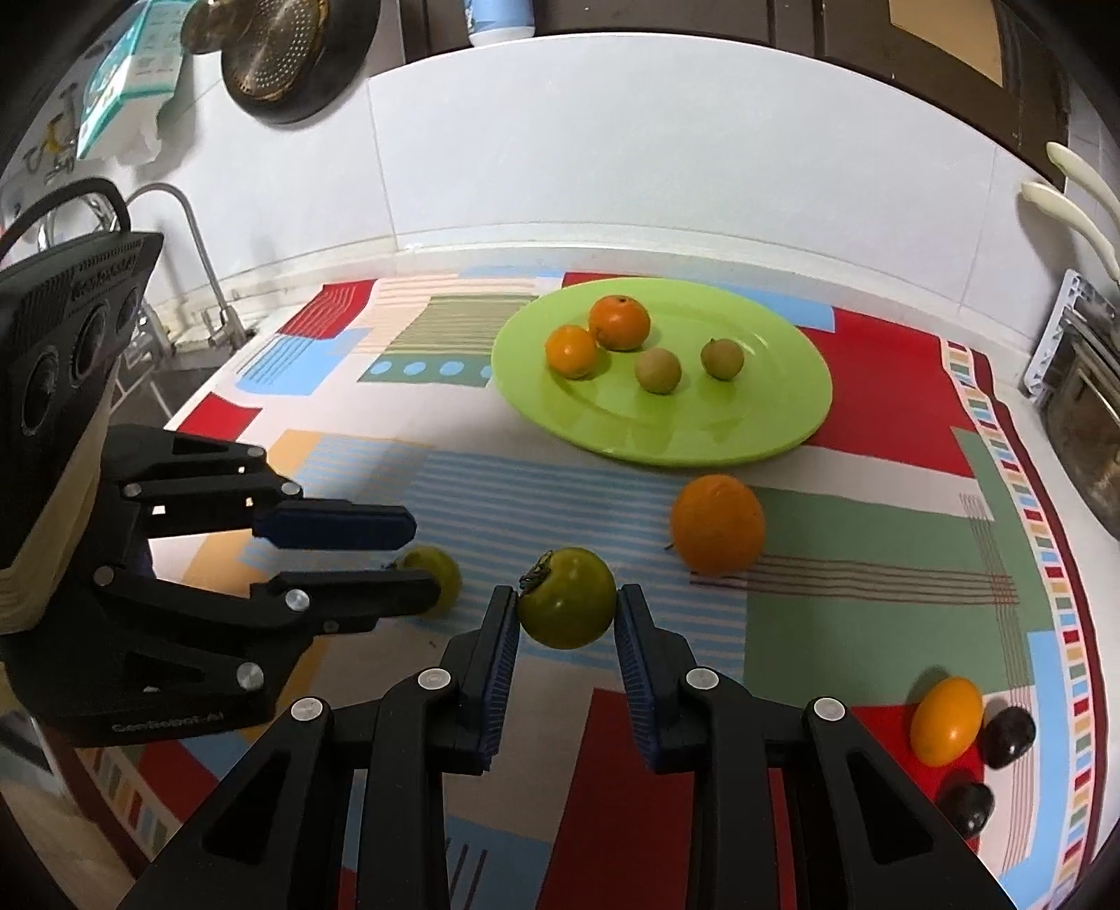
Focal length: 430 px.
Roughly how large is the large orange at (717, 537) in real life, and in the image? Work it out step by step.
Physical size: about 3.9 cm
Opposite edges: (717, 474), (717, 575)
Size in the image = 575 - 474 = 101 px
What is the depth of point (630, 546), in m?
0.18
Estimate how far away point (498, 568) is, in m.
0.18
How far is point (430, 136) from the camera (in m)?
0.28
